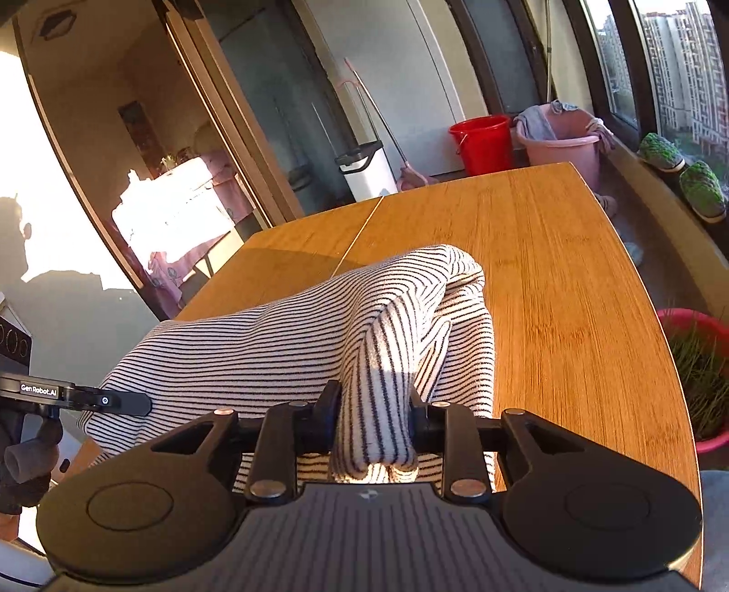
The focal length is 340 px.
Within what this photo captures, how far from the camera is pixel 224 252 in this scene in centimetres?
182.0

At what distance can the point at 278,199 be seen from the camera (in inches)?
55.94

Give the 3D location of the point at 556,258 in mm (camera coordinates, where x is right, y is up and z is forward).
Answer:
(146, 40, 235)

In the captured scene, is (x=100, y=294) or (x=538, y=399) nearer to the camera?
(x=538, y=399)

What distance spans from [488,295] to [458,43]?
6.261 feet

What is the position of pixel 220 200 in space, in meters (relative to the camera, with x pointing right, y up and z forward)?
(-0.845, 0.622, 1.736)

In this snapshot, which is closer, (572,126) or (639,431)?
(639,431)

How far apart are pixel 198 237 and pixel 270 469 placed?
1.845 meters

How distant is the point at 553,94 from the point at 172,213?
83.19 inches

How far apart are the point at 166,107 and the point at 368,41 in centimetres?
277.2

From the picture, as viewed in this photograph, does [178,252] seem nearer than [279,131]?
Yes

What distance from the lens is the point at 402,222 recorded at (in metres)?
0.387

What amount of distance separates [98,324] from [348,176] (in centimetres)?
132.6

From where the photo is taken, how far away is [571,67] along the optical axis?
1.229 meters

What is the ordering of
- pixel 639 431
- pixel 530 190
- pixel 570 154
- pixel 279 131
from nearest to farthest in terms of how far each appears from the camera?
1. pixel 639 431
2. pixel 530 190
3. pixel 570 154
4. pixel 279 131

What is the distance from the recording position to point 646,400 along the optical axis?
0.124m

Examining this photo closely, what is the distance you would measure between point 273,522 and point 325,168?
210.6cm

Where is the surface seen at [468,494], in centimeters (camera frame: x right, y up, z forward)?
(1.8, -3.4, 5.4)

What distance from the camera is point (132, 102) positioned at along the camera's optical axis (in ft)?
9.012

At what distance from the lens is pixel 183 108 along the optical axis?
2843 mm

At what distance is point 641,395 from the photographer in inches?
5.02

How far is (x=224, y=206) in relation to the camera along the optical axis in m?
1.772

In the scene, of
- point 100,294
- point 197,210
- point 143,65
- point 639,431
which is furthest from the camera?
point 143,65
